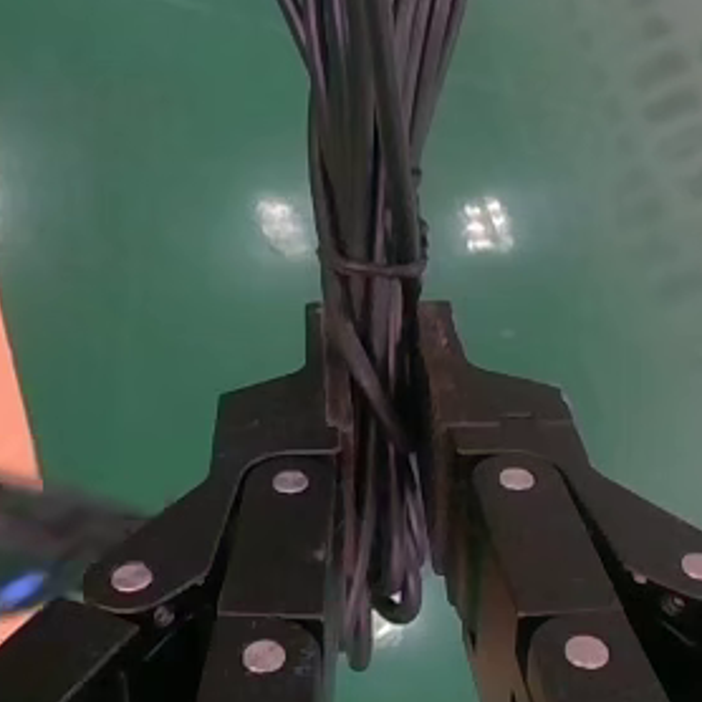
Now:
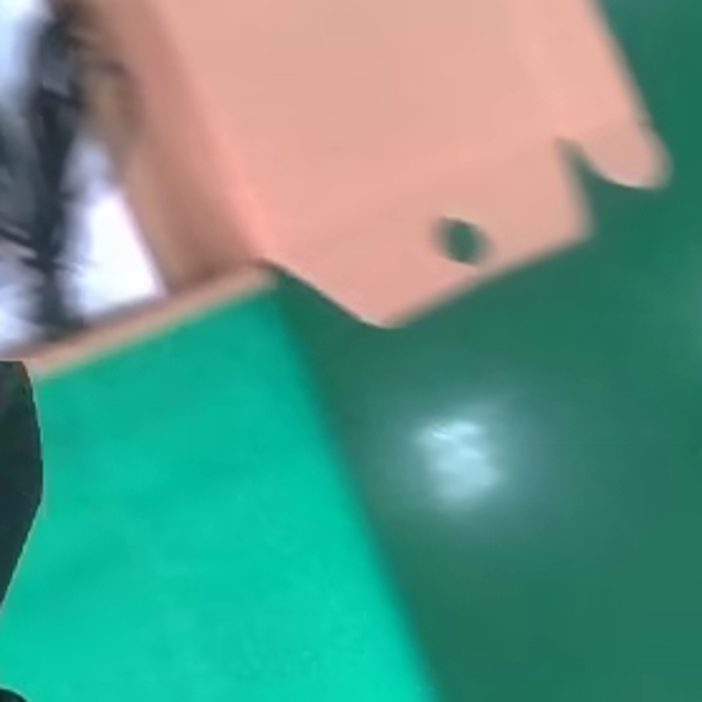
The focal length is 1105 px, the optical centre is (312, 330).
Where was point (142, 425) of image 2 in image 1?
out of view
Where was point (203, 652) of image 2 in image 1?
out of view
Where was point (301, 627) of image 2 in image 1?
out of view
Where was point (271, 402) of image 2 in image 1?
out of view
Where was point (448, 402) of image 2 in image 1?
out of view
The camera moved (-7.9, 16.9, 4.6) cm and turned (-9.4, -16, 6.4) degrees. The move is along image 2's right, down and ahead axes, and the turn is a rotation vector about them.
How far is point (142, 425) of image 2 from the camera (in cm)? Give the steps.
In image 1: out of view, so can't triangulate
Estimated depth ≈ 47.0 cm
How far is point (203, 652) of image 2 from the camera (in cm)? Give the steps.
In image 1: out of view, so can't triangulate
Estimated depth ≈ 45.9 cm
